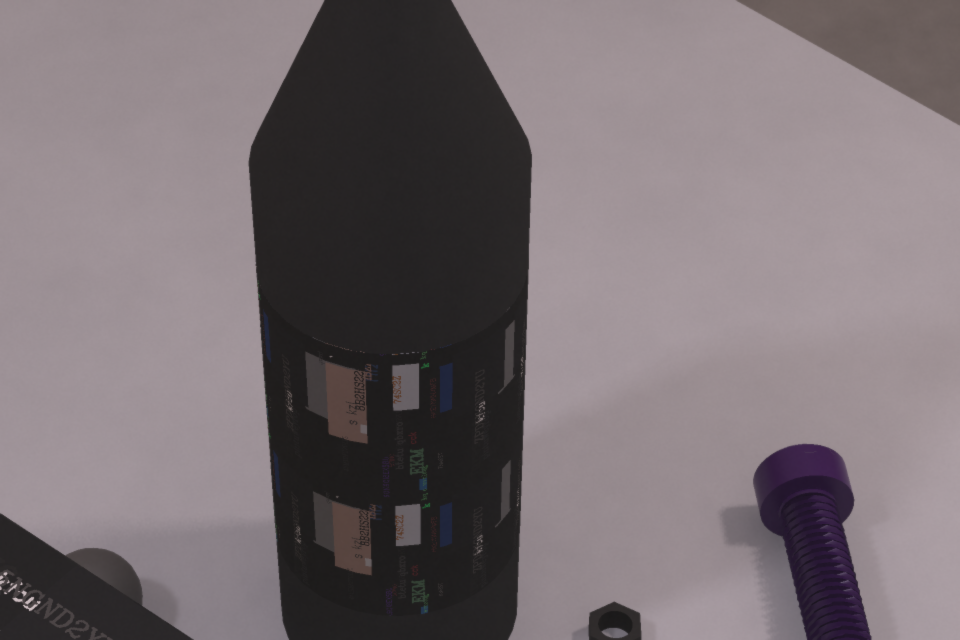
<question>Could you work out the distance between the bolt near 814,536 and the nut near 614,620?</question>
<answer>about 6.9 cm</answer>
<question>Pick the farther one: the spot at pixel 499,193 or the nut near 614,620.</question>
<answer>the nut near 614,620</answer>
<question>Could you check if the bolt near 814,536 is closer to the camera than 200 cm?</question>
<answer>yes</answer>
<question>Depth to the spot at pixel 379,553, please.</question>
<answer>about 69.9 cm</answer>
